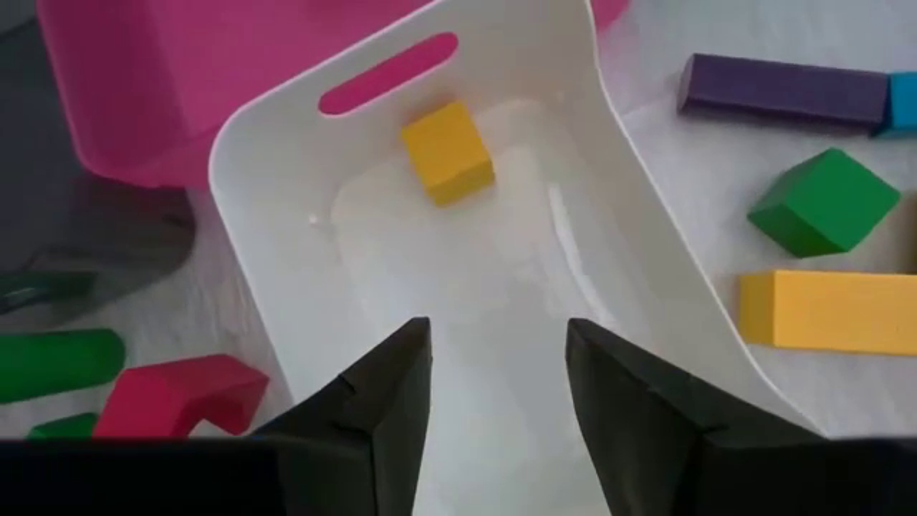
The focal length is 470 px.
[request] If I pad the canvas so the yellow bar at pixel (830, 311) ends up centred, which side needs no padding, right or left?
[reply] Left.
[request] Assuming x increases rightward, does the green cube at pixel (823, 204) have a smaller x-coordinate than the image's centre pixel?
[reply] No.
